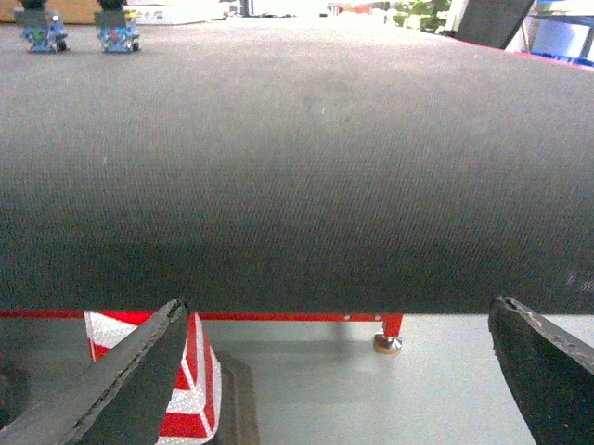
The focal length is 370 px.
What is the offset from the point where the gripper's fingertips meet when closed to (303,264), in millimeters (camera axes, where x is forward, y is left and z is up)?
(47, 9, 9)

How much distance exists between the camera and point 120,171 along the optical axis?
15.0cm

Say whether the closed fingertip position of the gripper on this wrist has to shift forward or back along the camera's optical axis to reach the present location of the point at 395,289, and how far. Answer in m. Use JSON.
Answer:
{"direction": "forward", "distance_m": 0.053}

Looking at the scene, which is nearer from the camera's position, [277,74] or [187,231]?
[187,231]

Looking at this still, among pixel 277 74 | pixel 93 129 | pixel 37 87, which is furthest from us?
pixel 277 74

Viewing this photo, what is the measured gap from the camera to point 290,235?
5.72 inches

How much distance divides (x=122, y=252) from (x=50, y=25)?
0.367 m

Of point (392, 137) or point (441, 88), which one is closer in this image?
point (392, 137)

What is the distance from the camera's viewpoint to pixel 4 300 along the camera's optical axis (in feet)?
0.501

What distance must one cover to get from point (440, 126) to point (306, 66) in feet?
0.547

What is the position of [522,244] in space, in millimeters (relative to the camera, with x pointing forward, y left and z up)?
(149, -88, -6)

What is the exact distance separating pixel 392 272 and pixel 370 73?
0.205m

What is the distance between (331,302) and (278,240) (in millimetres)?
37

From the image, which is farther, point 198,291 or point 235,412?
point 235,412

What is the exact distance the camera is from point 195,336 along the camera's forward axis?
28.30 inches

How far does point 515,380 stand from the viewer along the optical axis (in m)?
0.090

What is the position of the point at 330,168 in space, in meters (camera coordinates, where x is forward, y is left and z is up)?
(0.154, -0.011, 0.026)

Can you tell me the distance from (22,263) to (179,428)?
677mm

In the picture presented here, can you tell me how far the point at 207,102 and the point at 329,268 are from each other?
0.414 ft

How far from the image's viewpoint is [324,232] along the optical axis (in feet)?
0.478

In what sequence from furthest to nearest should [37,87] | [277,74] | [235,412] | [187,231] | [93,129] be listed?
[235,412]
[277,74]
[37,87]
[93,129]
[187,231]

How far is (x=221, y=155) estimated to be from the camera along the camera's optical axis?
0.517 ft

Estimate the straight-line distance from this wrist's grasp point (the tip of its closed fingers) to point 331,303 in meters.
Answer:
0.058

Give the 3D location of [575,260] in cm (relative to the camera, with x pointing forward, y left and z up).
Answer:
(15.0, -11.1, -1.3)

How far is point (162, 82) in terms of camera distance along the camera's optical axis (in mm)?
254

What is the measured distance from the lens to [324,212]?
146 millimetres

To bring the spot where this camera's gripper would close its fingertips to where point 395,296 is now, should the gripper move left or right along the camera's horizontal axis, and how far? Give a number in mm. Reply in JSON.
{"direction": "right", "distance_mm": 29}
